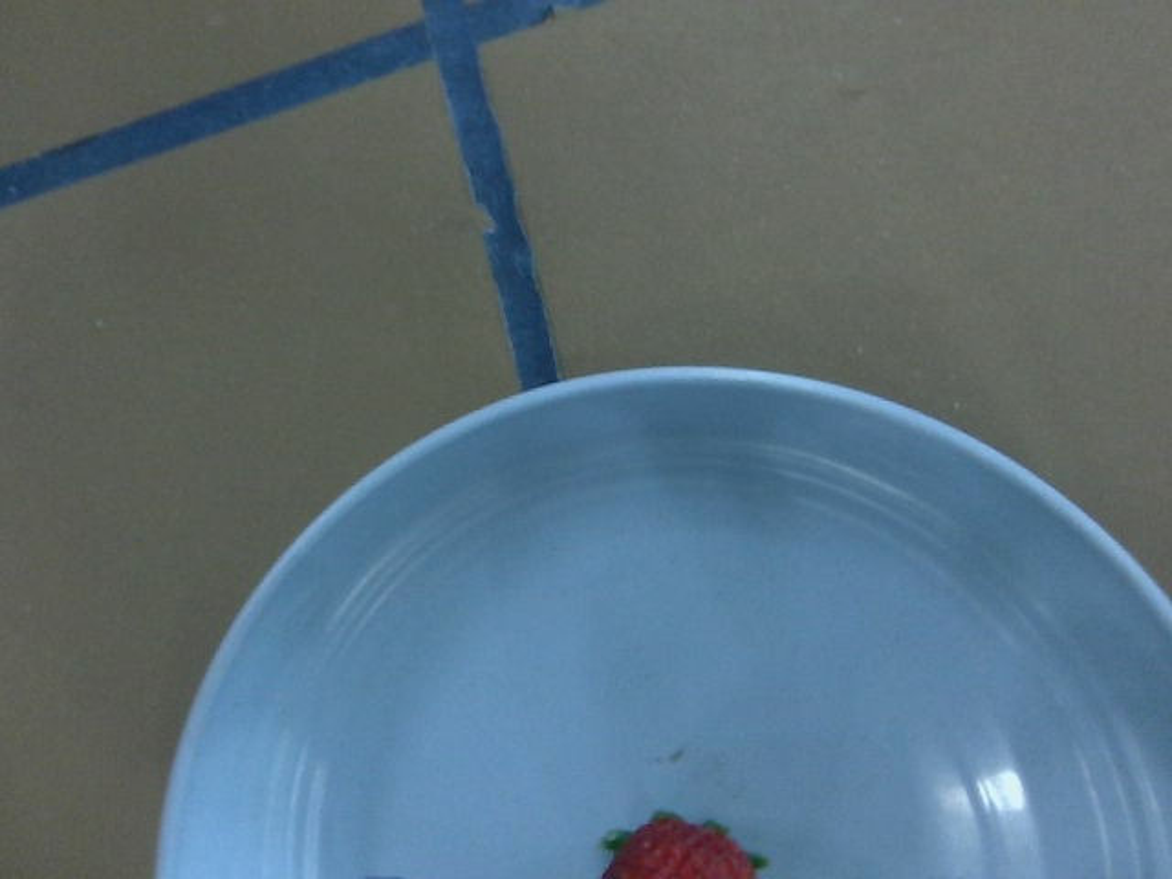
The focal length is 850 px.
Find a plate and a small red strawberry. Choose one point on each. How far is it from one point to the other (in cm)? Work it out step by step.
Plate: at (771, 605), depth: about 17.0 cm
Small red strawberry: at (669, 846), depth: about 16.7 cm
Gap in the image plane: about 5.2 cm
Depth gap = 17.0 - 16.7 = 0.3 cm
Total distance = sqrt(gap in the image plane^2 + depth gap^2) = sqrt(5.2^2 + 0.3^2) = 5.2 cm
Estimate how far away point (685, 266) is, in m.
0.181
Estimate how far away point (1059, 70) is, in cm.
17.3
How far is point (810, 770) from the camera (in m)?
0.167
